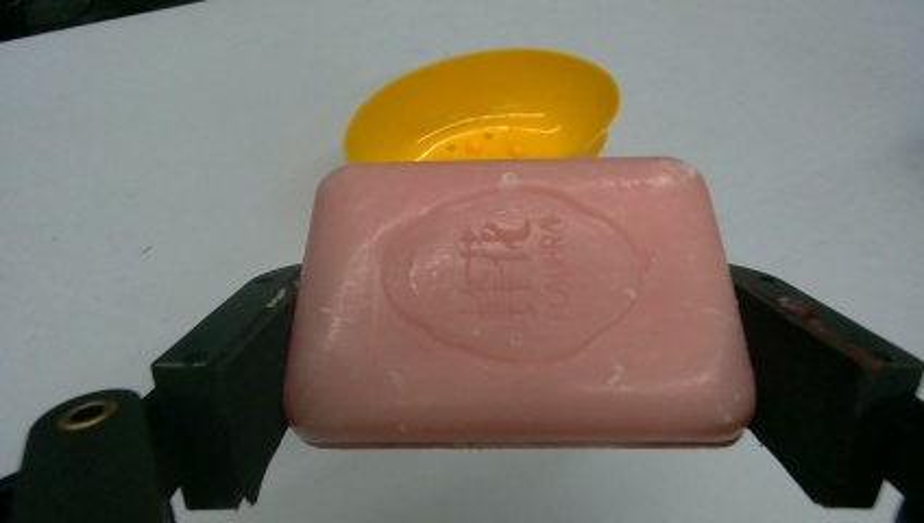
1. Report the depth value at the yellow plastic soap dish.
24.2 cm
